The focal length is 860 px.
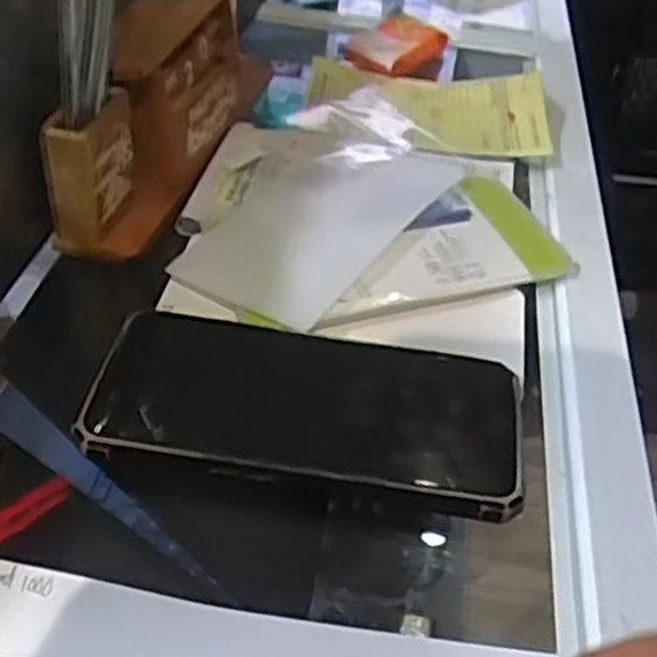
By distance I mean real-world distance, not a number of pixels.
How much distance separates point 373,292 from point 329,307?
0.024m

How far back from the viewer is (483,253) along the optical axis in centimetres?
42.6

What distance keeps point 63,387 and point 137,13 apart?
188 millimetres

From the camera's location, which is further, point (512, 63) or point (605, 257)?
point (512, 63)

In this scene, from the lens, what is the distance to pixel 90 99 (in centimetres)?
38.3

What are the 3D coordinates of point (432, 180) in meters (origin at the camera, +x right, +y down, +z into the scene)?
(0.058, -0.084, 0.483)

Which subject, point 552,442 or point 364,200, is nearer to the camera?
point 552,442

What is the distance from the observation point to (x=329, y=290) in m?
0.398

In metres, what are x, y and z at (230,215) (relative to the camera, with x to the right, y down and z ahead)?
(-0.051, -0.059, 0.446)

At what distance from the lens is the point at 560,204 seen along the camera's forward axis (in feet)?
1.589

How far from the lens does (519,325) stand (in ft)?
1.317

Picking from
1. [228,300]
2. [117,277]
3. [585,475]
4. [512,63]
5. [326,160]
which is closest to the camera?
[585,475]

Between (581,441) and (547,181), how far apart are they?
0.213 metres

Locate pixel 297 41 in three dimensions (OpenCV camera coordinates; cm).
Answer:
(-2.6, -24.1, 72.4)

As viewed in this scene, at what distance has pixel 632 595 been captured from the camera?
11.31 inches

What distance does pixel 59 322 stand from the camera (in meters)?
0.430

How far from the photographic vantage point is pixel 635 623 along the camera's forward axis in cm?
28.1

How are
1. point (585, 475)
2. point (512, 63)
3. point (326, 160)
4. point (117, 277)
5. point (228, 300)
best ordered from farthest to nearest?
1. point (512, 63)
2. point (326, 160)
3. point (117, 277)
4. point (228, 300)
5. point (585, 475)

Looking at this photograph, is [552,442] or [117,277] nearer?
[552,442]

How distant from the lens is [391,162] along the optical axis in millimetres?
494

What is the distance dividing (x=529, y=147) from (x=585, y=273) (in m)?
0.121

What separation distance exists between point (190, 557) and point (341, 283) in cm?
17.7

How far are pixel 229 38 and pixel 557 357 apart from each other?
0.935 ft
